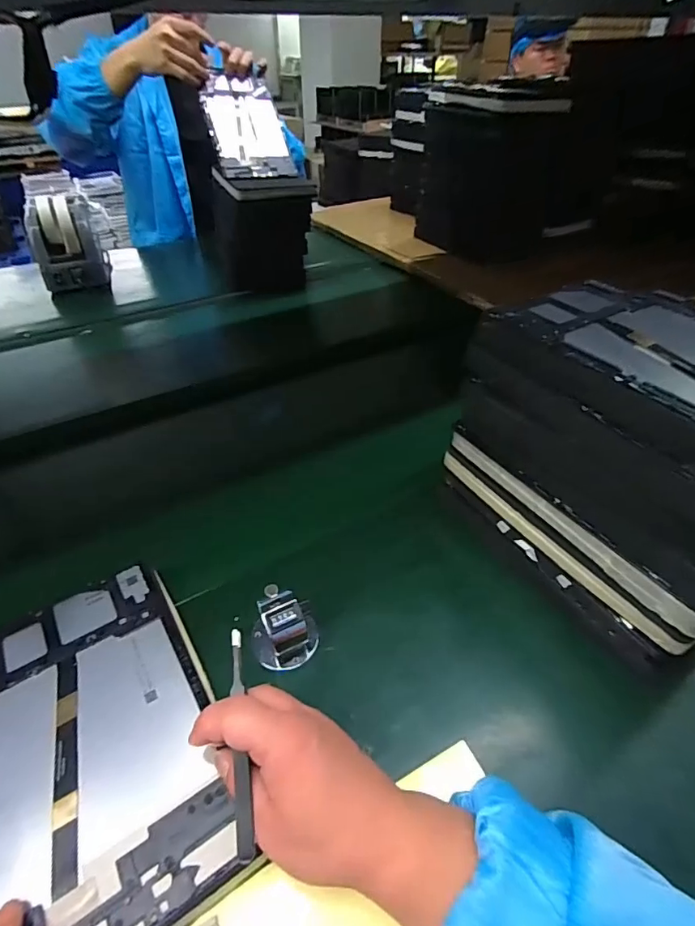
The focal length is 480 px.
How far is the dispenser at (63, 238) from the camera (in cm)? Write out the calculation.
Edge pixels: (54, 194), (81, 291)
Physical span across the view ~ 20.0 cm
Span in pixels = sqrt((81 - 54)**2 + (291 - 194)**2) = 101 px
Distance = focal length * physical span / span in pixels = 480 * 20.0 / 101 = 95.0 cm
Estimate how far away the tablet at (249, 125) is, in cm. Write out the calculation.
Edge pixels: (219, 70), (251, 179)
Physical span across the view ~ 22.3 cm
Span in pixels = sqrt((251 - 219)**2 + (179 - 70)**2) = 114 px
Distance = focal length * physical span / span in pixels = 480 * 22.3 / 114 = 93.9 cm
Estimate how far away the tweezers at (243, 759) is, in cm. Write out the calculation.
Edge pixels: (232, 628), (246, 862)
Physical span across the view ~ 14.0 cm
Span in pixels = sqrt((246 - 232)**2 + (862 - 628)**2) = 234 px
Distance = focal length * physical span / span in pixels = 480 * 14.0 / 234 = 28.7 cm
